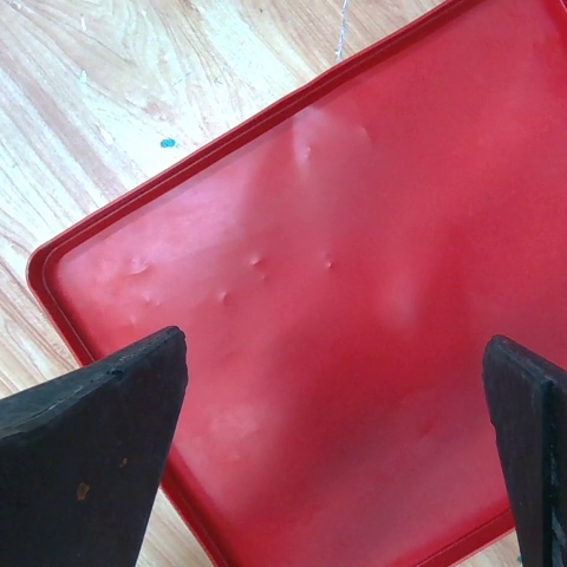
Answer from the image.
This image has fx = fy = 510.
Dragging the red tray @ (444, 206) to the left in the image: away from the centre or toward the centre?
Answer: toward the centre
For the slowest grab of the red tray @ (444, 206), should the gripper parked at the left or right edge of the picture be used?
Answer: left
